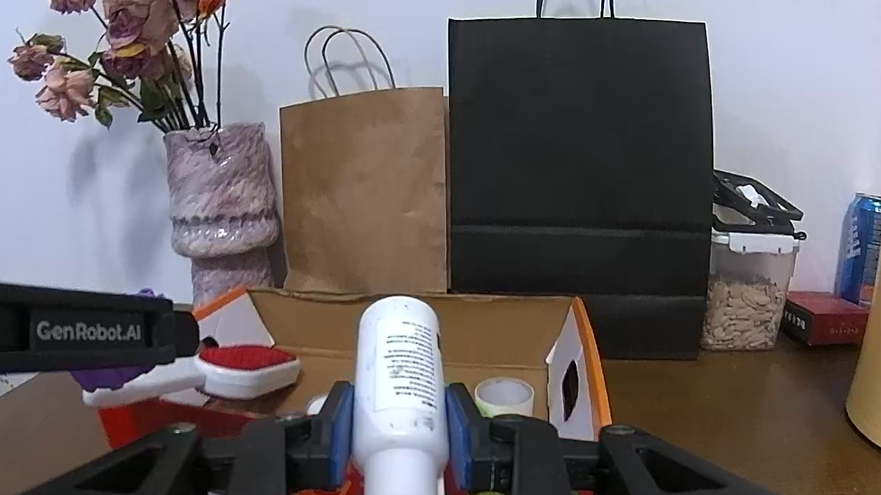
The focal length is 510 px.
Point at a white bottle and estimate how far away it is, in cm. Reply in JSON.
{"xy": [400, 430], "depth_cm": 11.6}
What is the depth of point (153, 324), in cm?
12.7
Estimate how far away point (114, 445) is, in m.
0.311
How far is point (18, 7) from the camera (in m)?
0.683
